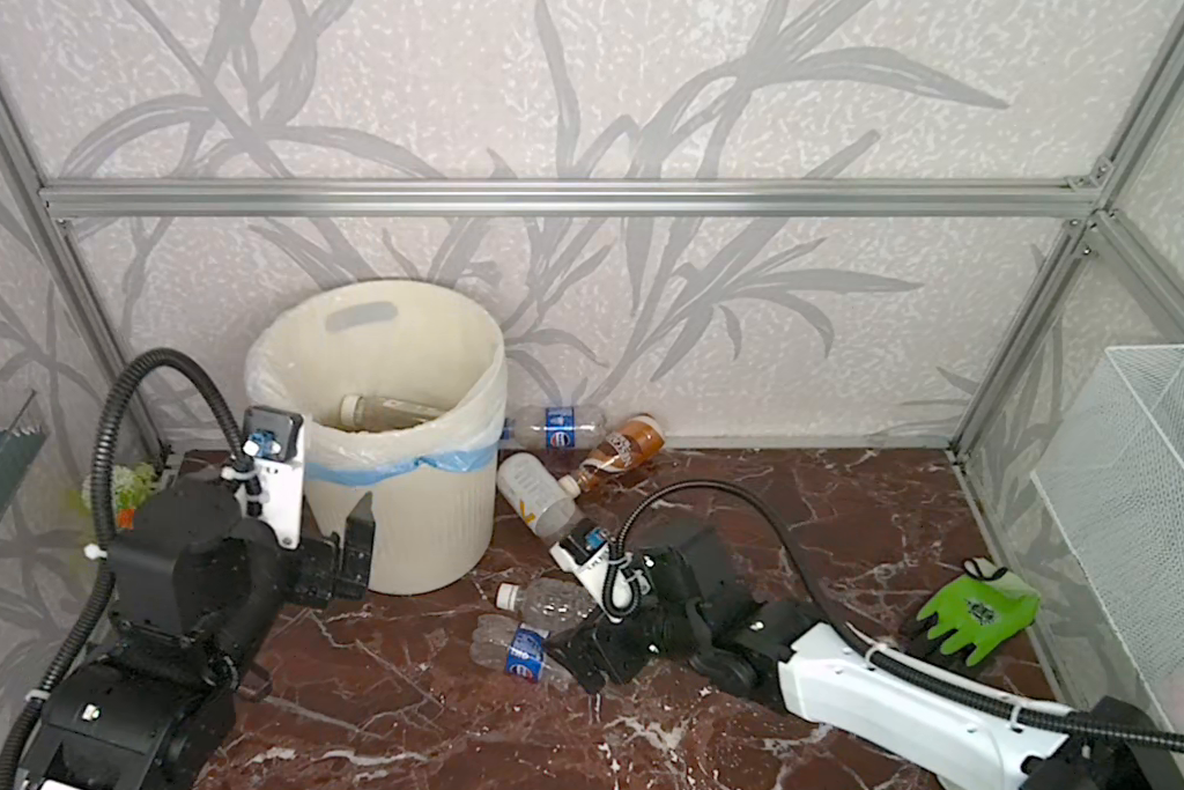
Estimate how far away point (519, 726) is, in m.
0.957
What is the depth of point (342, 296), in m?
0.995
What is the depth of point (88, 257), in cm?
103.8
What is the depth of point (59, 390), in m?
1.050
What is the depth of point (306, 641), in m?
1.047
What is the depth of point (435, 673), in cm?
100.4
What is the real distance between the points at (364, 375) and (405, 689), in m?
0.397
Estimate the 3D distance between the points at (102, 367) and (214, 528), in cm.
80.1
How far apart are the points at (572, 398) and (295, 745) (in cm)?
60.7
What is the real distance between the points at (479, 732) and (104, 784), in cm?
55.9
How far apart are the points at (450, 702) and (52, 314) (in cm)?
67.3
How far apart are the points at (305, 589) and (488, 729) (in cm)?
41.4
